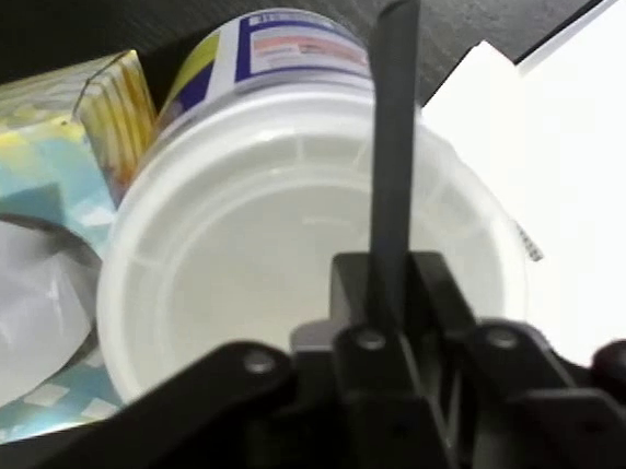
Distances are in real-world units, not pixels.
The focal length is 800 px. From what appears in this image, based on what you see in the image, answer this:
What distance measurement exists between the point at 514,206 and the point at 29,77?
9.81 inches

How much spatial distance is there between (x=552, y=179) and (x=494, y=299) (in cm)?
22.7

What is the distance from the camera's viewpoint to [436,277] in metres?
0.159

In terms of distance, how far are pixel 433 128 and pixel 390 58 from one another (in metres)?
0.254

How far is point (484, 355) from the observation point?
0.128 meters

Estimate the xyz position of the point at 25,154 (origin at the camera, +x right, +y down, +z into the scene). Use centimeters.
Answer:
(-9.5, -2.6, 25.9)

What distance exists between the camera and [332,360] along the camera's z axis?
0.127 m

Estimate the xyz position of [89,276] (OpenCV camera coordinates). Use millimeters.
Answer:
(-76, 14, 266)

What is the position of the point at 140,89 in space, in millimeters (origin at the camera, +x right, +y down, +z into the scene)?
(-79, -66, 360)

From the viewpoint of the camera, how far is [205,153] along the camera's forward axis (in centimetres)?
19.2

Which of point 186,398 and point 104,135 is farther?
point 104,135

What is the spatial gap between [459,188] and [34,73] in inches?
10.23

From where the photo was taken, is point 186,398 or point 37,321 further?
point 37,321

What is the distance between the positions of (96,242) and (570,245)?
258 millimetres

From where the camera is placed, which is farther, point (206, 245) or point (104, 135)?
point (104, 135)

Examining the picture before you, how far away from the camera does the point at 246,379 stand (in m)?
0.116

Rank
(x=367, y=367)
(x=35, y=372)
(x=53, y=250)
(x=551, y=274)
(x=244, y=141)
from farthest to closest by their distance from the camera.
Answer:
1. (x=551, y=274)
2. (x=53, y=250)
3. (x=35, y=372)
4. (x=244, y=141)
5. (x=367, y=367)

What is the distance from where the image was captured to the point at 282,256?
200 mm

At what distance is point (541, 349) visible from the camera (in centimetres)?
13.0

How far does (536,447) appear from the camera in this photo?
0.102 m

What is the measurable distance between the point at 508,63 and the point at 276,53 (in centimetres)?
17.7

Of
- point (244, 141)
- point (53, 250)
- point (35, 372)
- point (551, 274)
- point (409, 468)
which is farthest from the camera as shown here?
point (551, 274)

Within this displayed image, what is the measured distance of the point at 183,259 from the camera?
0.198m
